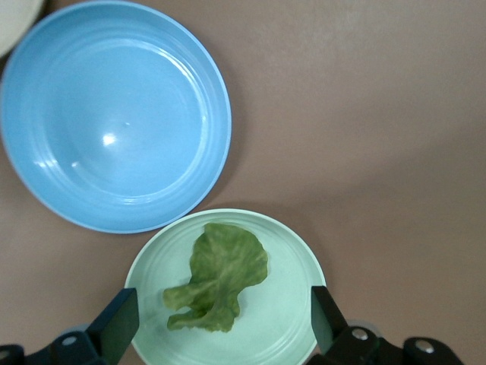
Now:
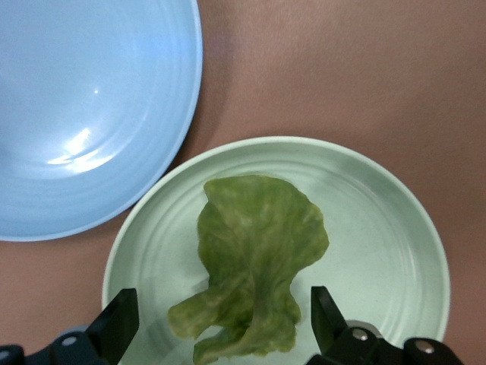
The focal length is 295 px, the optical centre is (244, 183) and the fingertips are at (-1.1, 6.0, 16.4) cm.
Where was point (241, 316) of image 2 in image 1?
[204, 305]
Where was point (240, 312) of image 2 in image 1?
[205, 303]
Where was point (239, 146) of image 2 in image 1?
[230, 211]
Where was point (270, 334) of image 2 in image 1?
[219, 318]
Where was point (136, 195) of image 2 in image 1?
[166, 222]
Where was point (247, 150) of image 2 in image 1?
[234, 213]
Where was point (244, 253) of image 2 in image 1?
[217, 270]
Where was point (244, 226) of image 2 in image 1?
[221, 255]
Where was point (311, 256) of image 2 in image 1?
[254, 281]
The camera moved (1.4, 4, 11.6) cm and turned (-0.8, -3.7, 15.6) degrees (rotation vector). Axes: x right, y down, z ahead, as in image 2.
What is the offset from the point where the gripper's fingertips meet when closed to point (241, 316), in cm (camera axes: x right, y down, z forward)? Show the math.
Match in image 1: (204, 305)
Lens distortion: small
Corrected for the turn = (204, 305) rotated by (0.8, 3.7, -15.6) degrees = (257, 304)
Parallax in x = 257 - 241 = 16 px
Pixels from centre = 257 - 244 = 13 px
Depth = (focal length * move right - pixels from centre * move ahead) / parallax = (295 * 1.4 - 13 * 11.6) / 16 = (413 - 150.8) / 16 = 262.2 / 16 = 16.4 cm
Right of the camera = (x - centre x) * depth / focal length = (241 - 244) * 16.4 / 295 = -0.2 cm
Down from the camera = (y - centre y) * depth / focal length = (316 - 183) * 16.4 / 295 = 7.4 cm
From the fingertips = (right, down, depth) - fingertips = (-0.2, 7.4, 16.4) - (-1.1, 6.0, 16.4) = (0.9, 1.4, 0.0) cm
Would closing now pinch that exact spot? maybe
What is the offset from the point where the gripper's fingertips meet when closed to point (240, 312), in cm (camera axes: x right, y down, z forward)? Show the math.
Match in image 1: (205, 303)
Lens distortion: small, but the parallax is too slight for a reliable depth
Depth ~ 16.0 cm
Right of the camera = (x - centre x) * depth / focal length = (240 - 244) * 16.0 / 295 = -0.2 cm
Down from the camera = (y - centre y) * depth / focal length = (312 - 183) * 16.0 / 295 = 7.0 cm
From the fingertips = (right, down, depth) - fingertips = (-0.2, 7.0, 16.0) - (-1.1, 6.0, 16.4) = (0.9, 1.0, -0.4) cm
Would closing now pinch that exact spot? maybe
